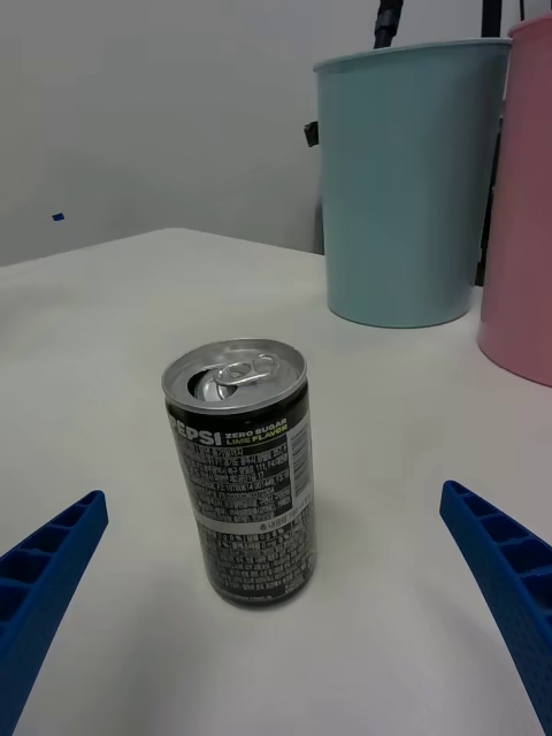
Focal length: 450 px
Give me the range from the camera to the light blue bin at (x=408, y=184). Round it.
around 14in
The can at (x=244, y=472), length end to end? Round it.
around 4in
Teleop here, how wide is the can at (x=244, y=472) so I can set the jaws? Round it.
around 2in
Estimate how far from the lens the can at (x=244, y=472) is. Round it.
around 6in
